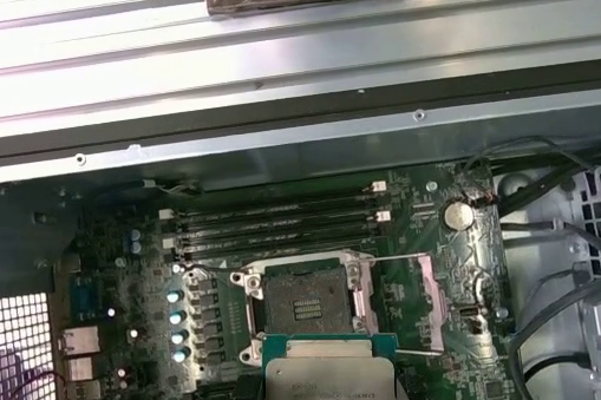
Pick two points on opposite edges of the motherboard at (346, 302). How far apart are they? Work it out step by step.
Actual size ≈ 30.5 cm
Opposite edges: (70, 301), (510, 303)
Size in the image = sqrt((510 - 70)^2 + (303 - 301)^2) = 440 px
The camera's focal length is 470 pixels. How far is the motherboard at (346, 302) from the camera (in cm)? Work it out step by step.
Depth = focal length * actual size / size in the image = 470 * 30.5 / 440 = 32.6 cm
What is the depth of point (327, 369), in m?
0.16
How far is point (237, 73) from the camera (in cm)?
36.7
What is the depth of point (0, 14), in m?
0.37
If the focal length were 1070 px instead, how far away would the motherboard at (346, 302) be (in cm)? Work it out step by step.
Depth = focal length * actual size / size in the image = 1070 * 30.5 / 440 = 74.2 cm
